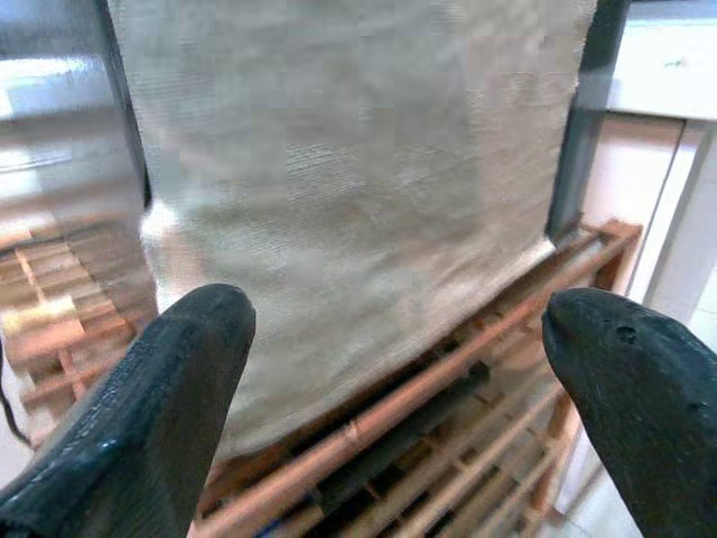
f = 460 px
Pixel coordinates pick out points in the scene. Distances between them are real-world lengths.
- How far would I have to move to get from point (195, 455) to point (61, 432) in a straight line? Round it.
- ~2 cm
- Which is further off, point (61, 432) or point (341, 225)?
- point (341, 225)
- Could you estimate how much farther point (7, 290) is from the camera than point (328, 359)? Round it.
- ~19 cm
- Work out which of point (215, 511) and point (195, 455) is closer to the camera.
- point (195, 455)
